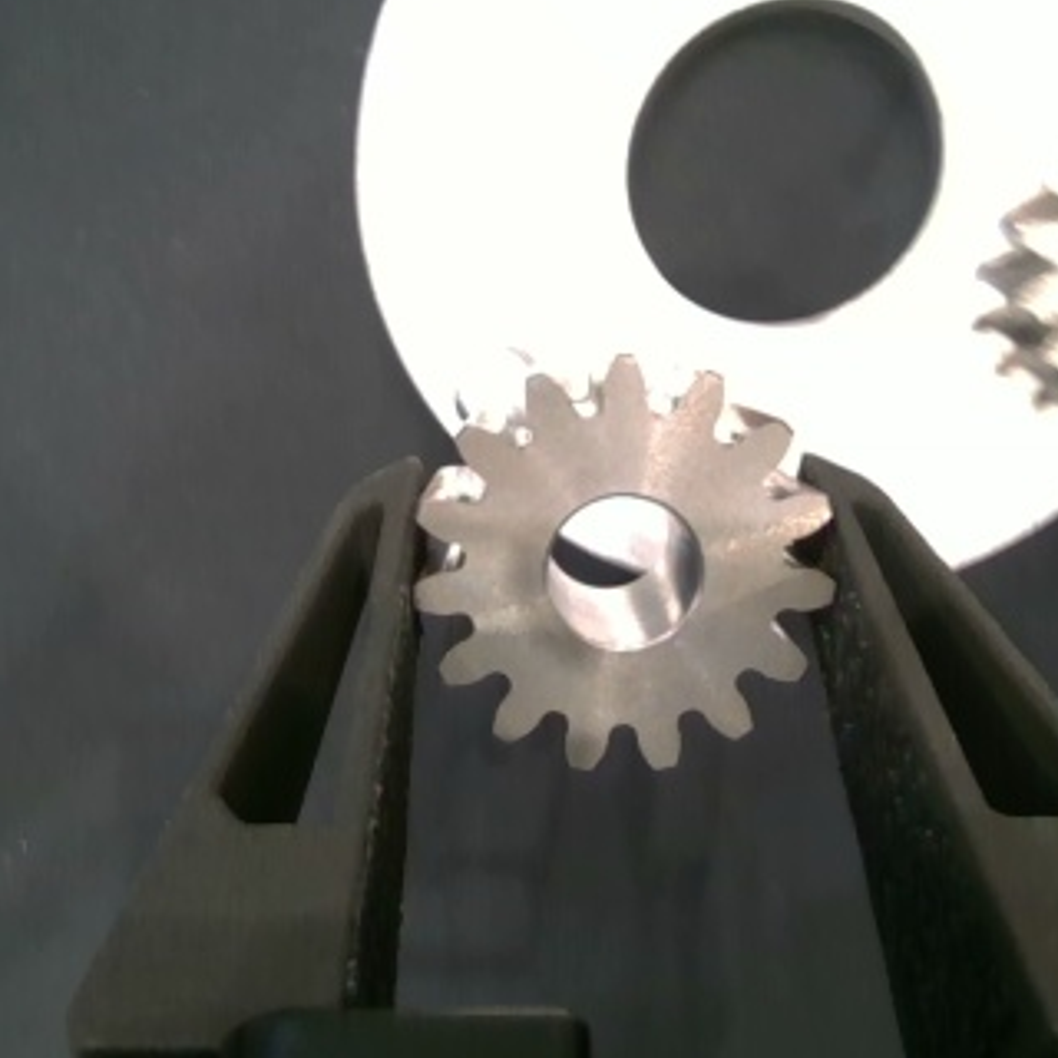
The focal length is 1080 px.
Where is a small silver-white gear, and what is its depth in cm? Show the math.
Pixel: (629, 474)
Edge pixels: (624, 358), (624, 725)
Size in the image = 725 - 358 = 367 px
Physical size ≈ 3.7 cm
Distance = focal length × physical size / size in the image = 1080 × 3.7 / 367 = 10.9 cm
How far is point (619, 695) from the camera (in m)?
0.11
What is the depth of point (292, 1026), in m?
0.06
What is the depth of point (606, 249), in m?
0.18
